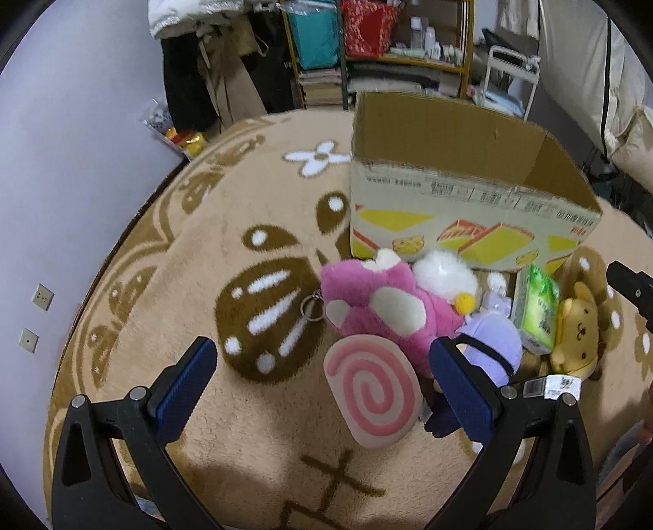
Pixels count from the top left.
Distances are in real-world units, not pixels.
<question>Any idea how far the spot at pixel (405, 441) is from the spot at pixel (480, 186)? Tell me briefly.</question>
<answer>Estimated: 0.197 meters.</answer>
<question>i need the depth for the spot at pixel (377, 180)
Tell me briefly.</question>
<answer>Close to 0.153 meters.</answer>
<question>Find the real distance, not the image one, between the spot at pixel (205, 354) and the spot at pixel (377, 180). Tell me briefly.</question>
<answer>Roughly 0.139 meters.</answer>
